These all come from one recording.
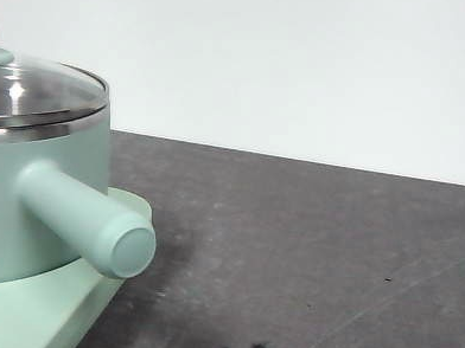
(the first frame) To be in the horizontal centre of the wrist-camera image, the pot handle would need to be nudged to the right.
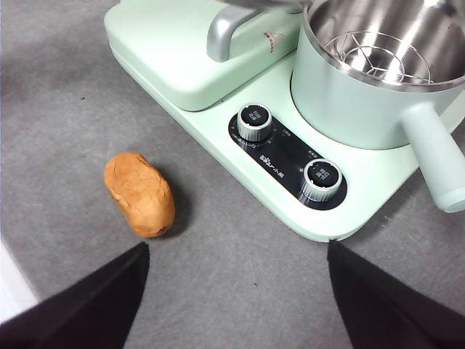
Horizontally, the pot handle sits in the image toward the right.
